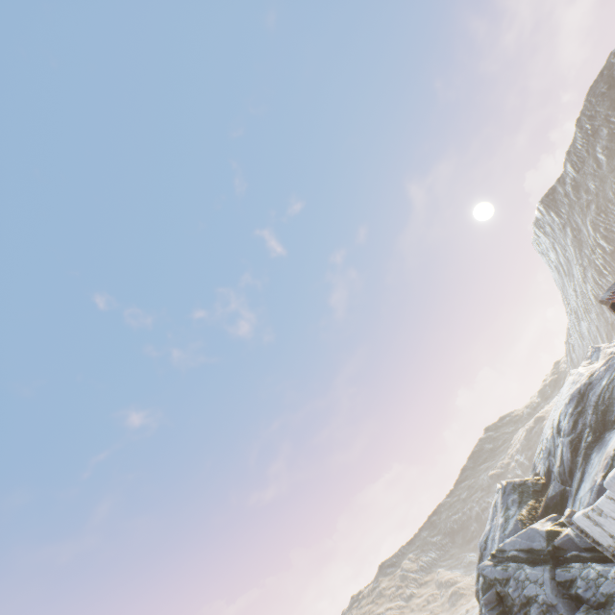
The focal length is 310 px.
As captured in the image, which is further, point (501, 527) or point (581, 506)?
point (501, 527)

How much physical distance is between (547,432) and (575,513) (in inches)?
588

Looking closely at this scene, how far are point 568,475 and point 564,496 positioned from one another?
151 cm

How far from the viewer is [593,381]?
23859 millimetres

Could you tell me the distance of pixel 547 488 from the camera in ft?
78.7

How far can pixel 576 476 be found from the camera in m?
21.1

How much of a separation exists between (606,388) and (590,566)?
12.8 metres

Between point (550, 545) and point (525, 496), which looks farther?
point (525, 496)

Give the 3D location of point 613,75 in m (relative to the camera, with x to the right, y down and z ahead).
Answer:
(77.14, -58.49, 77.50)

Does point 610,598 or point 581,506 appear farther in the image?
point 581,506

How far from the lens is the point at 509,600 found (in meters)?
16.5

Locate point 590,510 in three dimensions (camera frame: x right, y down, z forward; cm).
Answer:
(1177, 845, 1279)

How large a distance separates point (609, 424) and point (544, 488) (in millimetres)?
7454

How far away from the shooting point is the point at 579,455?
70.4ft

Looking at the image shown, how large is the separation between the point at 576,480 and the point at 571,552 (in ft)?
22.5

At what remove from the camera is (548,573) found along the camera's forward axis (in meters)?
15.5

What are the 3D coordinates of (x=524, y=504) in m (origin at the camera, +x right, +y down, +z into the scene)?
(16.13, 14.63, 22.89)

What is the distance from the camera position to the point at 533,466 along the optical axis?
96.5 feet

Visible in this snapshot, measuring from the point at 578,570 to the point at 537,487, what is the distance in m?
10.6

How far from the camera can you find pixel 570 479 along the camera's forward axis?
21812 mm

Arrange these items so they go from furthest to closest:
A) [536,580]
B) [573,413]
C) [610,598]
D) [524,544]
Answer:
[573,413], [524,544], [536,580], [610,598]

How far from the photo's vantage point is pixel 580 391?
2412 centimetres

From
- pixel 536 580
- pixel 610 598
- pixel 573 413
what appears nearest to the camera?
pixel 610 598
